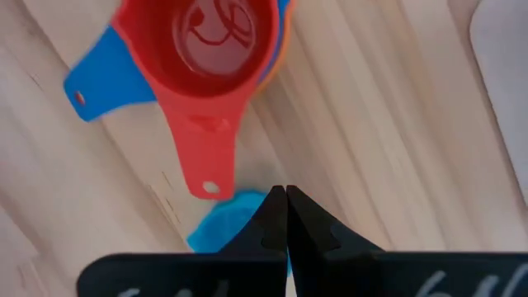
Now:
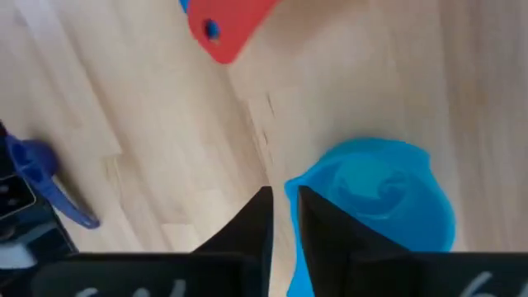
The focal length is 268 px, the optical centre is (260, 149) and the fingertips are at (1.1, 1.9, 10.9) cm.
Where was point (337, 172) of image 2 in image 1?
[224, 219]
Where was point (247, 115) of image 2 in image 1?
[152, 194]
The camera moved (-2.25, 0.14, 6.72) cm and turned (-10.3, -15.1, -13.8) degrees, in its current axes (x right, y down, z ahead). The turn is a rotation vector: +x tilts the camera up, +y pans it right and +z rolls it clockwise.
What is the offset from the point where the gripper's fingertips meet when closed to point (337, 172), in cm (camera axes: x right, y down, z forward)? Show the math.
Same point in image 1: (224, 219)
Lens distortion: small
Corrected for the turn = (224, 219) rotated by (10.3, 15.1, 13.8) degrees = (285, 167)
Shift in x = 285 − 337 = -52 px
Pixels from centre = 285 − 260 = 25 px
Depth = (focal length × move right − pixels from centre × move ahead) / shift = (268 × (-2.25) − 25 × 6.72) / (-52) = (-603 − 168) / (-52) = -771 / (-52) = 14.8 cm
Right of the camera = (x − centre x) × depth / focal length = (337 − 260) × 14.8 / 268 = 4.3 cm
Down from the camera = (y − centre y) × depth / focal length = (172 − 149) × 14.8 / 268 = 1.3 cm
Offset = (right, down, depth) − fingertips = (4.3, 1.3, 14.8) − (1.1, 1.9, 10.9) = (3.2, -0.6, 3.9) cm
Would the fingertips close on that exact spot? no
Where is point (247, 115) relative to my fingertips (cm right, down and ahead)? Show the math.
Same point in image 1: (152, 194)
Lens distortion: small
Corrected for the turn = (152, 194) rotated by (10.3, 15.1, 13.8) degrees = (226, 127)
Shift in x = 226 − 247 = -21 px
Pixels from centre = 226 − 260 = -34 px
Depth = (focal length × move right − pixels from centre × move ahead) / shift = (268 × (-2.25) − (-34) × 6.72) / (-21) = (-603 − (-228.48)) / (-21) = -374.52 / (-21) = 17.8 cm
Right of the camera = (x − centre x) × depth / focal length = (247 − 260) × 17.8 / 268 = -0.9 cm
Down from the camera = (y − centre y) × depth / focal length = (115 − 149) × 17.8 / 268 = -2.3 cm
Offset = (right, down, depth) − fingertips = (-0.9, -2.3, 17.8) − (1.1, 1.9, 10.9) = (-2.0, -4.2, 6.9) cm
Would the fingertips close on that exact spot? no
